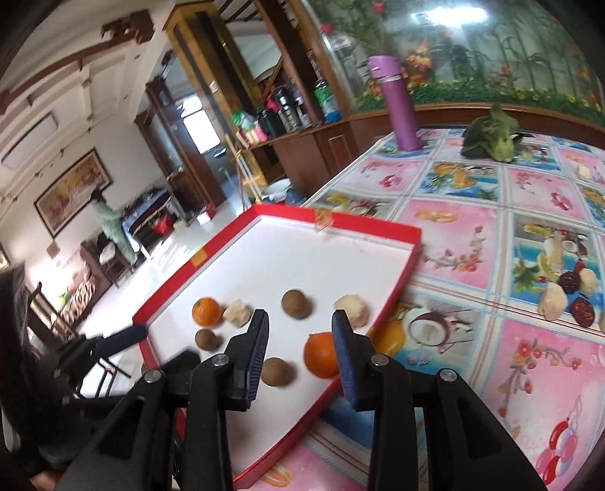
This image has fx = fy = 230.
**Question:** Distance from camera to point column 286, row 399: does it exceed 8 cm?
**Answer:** yes

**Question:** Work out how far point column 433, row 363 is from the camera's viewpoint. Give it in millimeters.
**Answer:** around 127 mm

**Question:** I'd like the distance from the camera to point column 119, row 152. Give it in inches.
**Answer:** around 128.6 in

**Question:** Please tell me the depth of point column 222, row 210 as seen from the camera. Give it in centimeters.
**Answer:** around 325.5 cm

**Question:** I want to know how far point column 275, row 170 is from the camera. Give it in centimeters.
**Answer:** around 209.5 cm

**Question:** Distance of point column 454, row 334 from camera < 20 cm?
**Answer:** yes

